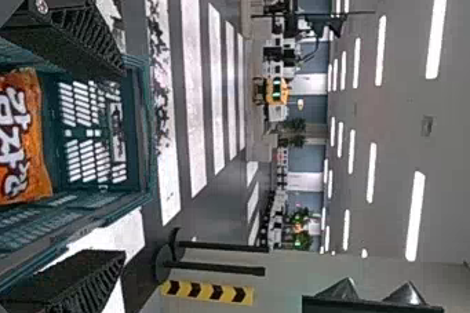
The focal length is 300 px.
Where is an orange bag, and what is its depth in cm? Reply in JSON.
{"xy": [18, 179], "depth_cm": 33.8}
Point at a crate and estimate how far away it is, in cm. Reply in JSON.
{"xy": [99, 152], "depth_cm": 46.4}
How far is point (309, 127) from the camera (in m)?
12.71
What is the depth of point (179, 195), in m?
2.94
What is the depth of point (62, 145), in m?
0.47
